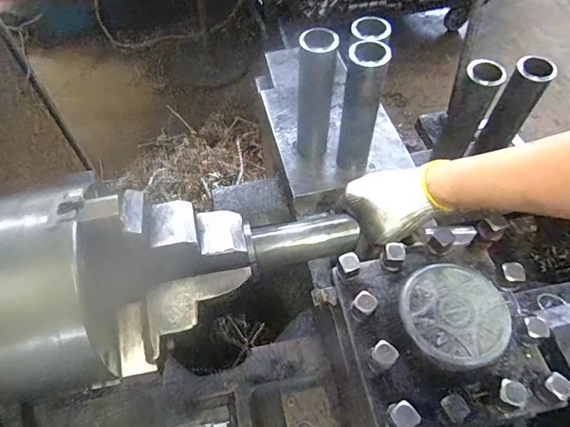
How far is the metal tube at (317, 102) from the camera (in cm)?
57.1
